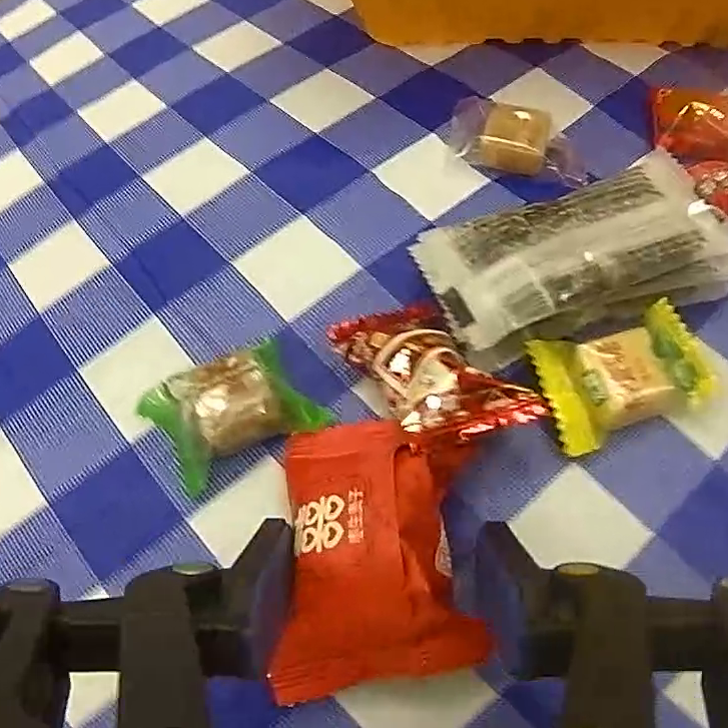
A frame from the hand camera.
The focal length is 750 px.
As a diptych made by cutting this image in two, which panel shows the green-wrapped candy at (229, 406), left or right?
left

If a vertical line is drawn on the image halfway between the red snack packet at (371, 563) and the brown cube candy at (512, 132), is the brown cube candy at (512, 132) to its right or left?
right

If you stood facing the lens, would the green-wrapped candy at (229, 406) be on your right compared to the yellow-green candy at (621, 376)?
yes

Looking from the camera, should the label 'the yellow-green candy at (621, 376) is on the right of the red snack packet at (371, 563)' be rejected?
no

